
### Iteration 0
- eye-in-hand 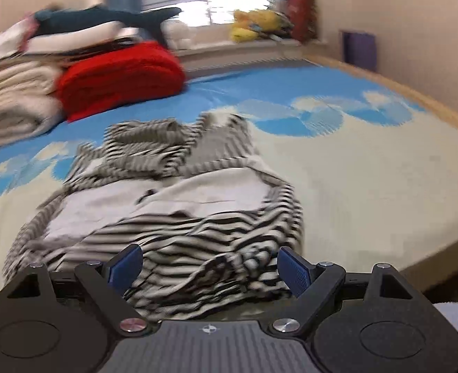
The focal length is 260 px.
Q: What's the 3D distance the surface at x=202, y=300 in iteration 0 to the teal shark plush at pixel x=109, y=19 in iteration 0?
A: Approximately 129.6 centimeters.
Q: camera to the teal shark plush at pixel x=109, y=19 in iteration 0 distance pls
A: It's about 97.8 centimeters away.

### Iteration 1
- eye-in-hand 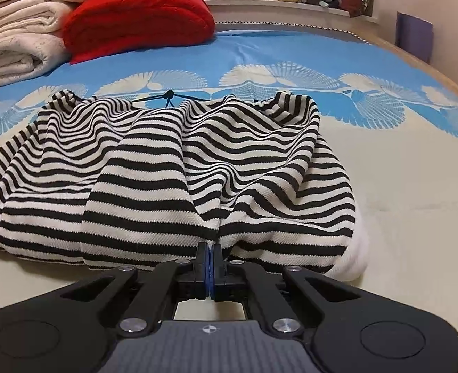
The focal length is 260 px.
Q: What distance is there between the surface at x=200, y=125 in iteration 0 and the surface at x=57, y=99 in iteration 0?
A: 83.9 centimeters
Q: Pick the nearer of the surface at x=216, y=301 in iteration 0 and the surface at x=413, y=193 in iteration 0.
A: The surface at x=216, y=301 in iteration 0 is closer.
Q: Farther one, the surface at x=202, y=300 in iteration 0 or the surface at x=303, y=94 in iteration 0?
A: That's the surface at x=303, y=94 in iteration 0.
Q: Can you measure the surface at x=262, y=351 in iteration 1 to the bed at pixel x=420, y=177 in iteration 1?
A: They're about 38.2 centimeters apart.
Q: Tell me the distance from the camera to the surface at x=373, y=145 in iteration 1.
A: Its depth is about 36.1 centimeters.
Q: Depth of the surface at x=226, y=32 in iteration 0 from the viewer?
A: It's about 198.8 centimeters away.
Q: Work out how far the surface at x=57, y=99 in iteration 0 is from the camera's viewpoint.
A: It's about 98.1 centimeters away.
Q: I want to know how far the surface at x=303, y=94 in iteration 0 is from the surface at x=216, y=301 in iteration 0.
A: Best guess: 84.3 centimeters.
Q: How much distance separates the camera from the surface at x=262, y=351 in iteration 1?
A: It's roughly 4.8 centimeters from the lens.
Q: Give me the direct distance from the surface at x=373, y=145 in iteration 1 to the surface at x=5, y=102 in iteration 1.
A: About 104.2 centimeters.
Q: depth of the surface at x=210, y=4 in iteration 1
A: Approximately 114.1 centimeters.
